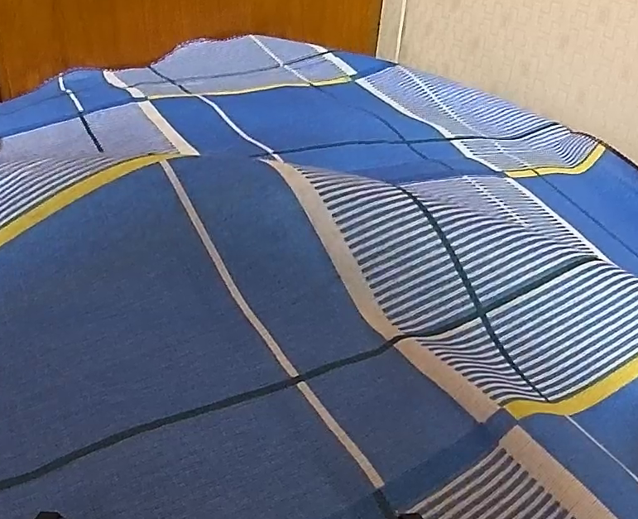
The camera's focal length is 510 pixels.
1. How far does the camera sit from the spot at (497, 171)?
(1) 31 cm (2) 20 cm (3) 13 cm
1
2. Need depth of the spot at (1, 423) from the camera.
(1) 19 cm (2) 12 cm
2
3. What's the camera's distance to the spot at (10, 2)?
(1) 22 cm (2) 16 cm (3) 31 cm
3
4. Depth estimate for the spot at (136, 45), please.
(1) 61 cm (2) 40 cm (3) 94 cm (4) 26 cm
2
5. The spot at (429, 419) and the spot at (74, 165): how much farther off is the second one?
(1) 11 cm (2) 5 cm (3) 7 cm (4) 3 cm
2
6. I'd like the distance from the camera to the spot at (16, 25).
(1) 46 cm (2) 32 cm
2
